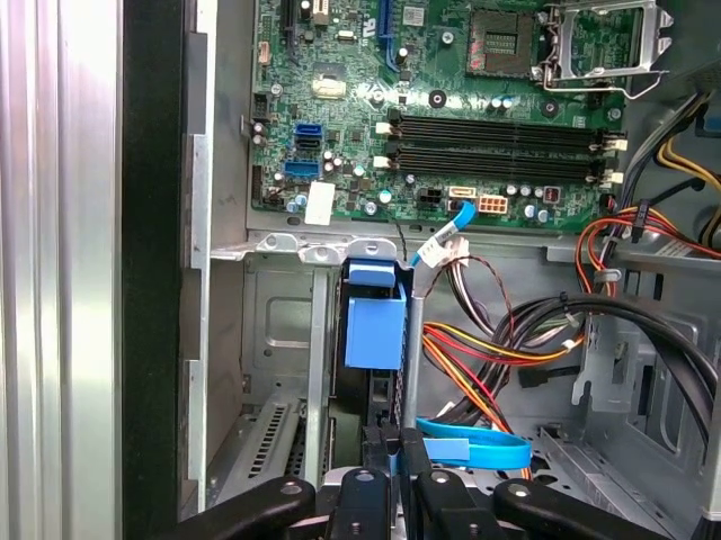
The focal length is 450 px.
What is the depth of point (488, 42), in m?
0.287
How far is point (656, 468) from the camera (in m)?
0.247
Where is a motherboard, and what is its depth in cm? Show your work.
Position in the image: (409, 104)
Edge pixels: (254, 101), (622, 119)
Size in pixels = √((622 - 254)² + (119 - 101)²) = 368 px
Physical size ≈ 24.2 cm
Distance = focal length × physical size / size in pixels = 450 × 24.2 / 368 = 29.6 cm
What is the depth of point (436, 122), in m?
0.288
